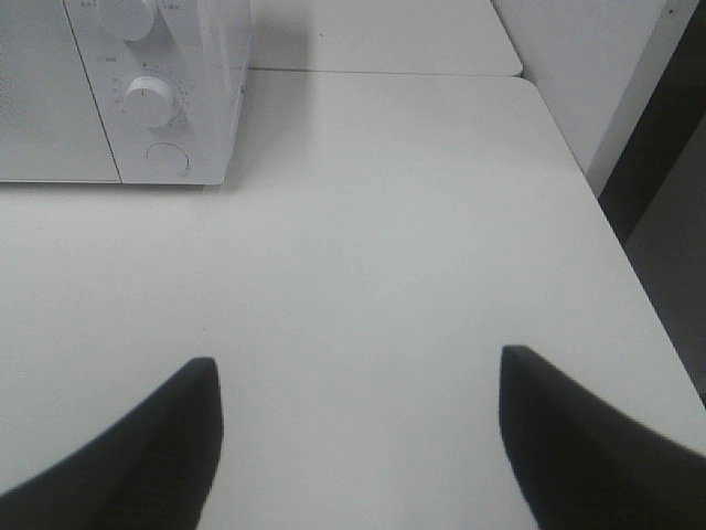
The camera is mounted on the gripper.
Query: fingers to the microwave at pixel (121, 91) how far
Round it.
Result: 40cm.
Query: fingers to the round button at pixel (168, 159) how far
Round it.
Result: 42cm.
